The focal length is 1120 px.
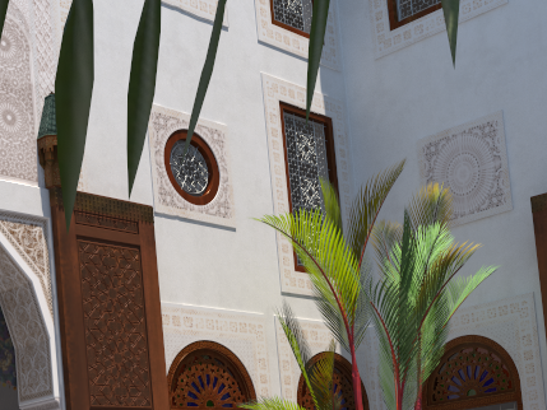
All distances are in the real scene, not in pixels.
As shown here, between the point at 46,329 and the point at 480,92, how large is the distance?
9.29 ft

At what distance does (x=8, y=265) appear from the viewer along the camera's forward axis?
4.87m

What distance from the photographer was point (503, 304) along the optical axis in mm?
6016

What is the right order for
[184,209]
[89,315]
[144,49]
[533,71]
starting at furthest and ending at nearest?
[533,71]
[184,209]
[89,315]
[144,49]

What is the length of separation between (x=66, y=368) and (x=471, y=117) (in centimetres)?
278

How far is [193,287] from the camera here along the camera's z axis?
5596 millimetres

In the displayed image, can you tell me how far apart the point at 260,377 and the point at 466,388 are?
3.89 feet

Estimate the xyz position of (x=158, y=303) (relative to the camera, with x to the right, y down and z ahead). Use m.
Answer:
(-0.54, 0.46, 5.29)

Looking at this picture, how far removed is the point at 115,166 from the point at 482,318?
7.05 feet

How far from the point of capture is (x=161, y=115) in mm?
5742

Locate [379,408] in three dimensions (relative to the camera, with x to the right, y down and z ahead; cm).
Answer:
(62, 117, 645)

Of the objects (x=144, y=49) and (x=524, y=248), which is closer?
(x=144, y=49)

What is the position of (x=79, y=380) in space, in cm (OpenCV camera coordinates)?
(-84, 75, 482)

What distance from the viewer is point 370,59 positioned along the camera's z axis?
22.7ft

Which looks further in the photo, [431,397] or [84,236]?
[431,397]

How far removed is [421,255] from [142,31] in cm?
448

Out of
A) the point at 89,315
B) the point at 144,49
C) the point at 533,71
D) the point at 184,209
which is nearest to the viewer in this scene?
the point at 144,49

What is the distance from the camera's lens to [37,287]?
4874 millimetres

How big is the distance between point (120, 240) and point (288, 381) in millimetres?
1310

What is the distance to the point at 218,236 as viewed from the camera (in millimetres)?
5831

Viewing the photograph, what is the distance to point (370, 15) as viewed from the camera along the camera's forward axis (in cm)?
697

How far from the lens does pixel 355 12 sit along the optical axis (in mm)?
7059

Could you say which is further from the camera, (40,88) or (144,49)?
(40,88)
